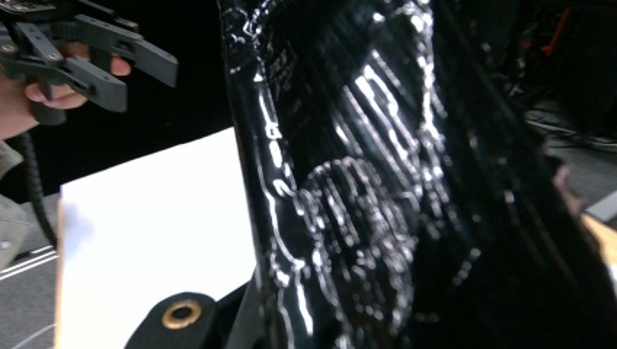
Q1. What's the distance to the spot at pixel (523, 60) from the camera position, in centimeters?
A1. 152.6 cm

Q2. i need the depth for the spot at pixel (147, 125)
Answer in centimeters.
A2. 100.1 cm

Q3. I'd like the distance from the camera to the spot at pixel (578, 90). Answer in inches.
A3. 59.2 in

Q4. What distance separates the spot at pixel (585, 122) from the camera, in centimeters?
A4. 152.5 cm

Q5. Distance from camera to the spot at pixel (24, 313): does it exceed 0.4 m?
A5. yes

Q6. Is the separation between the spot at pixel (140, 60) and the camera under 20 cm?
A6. no

